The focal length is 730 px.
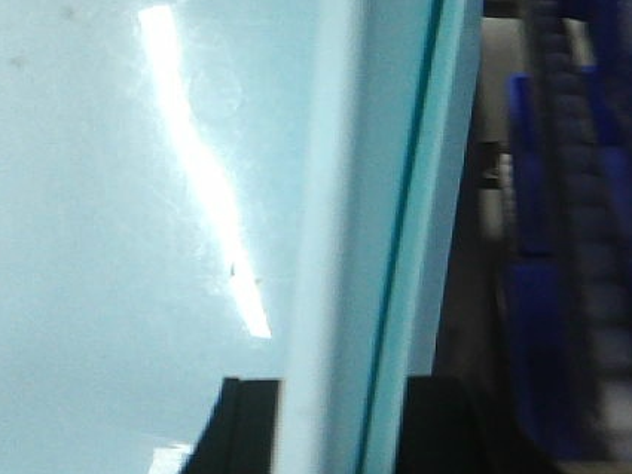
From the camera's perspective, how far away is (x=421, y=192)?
11.5 cm

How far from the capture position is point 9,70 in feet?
0.71

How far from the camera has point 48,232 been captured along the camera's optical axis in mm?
211

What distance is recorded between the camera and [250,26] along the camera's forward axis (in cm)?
19.7

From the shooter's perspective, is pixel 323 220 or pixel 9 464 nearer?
pixel 323 220

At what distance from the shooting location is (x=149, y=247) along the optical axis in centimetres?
20.0

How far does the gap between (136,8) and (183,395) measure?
107 millimetres

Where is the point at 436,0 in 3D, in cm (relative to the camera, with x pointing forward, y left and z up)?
(12.0, -2.0, 3.9)

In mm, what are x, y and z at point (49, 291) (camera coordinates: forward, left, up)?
(211, 74, -15)

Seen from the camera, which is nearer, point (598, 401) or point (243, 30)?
point (243, 30)

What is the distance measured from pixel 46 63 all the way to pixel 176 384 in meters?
0.10

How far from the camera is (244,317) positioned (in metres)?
0.19

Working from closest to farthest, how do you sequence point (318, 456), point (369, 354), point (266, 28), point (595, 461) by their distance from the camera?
point (318, 456)
point (369, 354)
point (266, 28)
point (595, 461)

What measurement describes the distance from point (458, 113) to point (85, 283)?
12.1 cm

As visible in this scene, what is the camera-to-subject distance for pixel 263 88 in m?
0.19

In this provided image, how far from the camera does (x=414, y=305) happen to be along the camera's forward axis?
0.354 ft

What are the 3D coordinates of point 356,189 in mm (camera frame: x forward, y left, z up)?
(80, -4, 5)

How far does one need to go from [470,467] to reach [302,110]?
0.12 meters

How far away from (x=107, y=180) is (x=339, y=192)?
0.465 feet

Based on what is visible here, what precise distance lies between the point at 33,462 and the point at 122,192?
0.269 ft

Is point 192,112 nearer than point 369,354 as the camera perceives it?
No

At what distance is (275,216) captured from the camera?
7.55 inches

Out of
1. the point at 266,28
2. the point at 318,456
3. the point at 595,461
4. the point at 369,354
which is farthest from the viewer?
the point at 595,461
